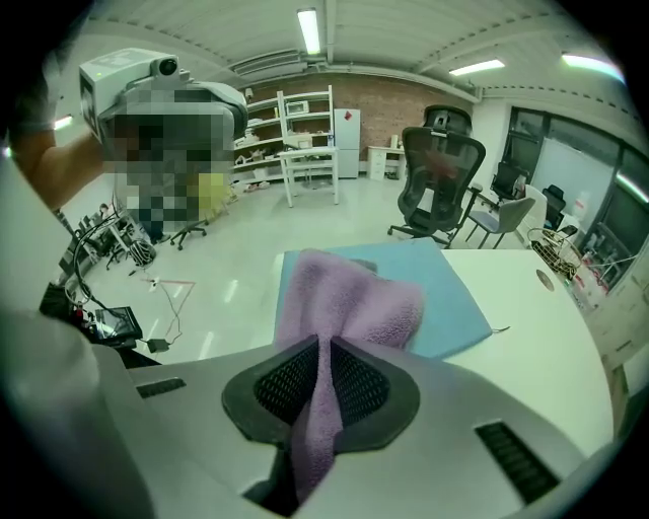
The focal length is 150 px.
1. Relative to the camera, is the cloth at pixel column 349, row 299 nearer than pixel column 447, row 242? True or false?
true
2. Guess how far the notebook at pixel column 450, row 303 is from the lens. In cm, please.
12.9cm from the camera.
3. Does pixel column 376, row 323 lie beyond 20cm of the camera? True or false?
false
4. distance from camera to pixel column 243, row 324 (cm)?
Roughly 92.3cm.
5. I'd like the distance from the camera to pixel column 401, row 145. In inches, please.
118.1in or so.
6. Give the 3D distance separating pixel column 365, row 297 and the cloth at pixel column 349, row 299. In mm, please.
Somewhere around 14mm.
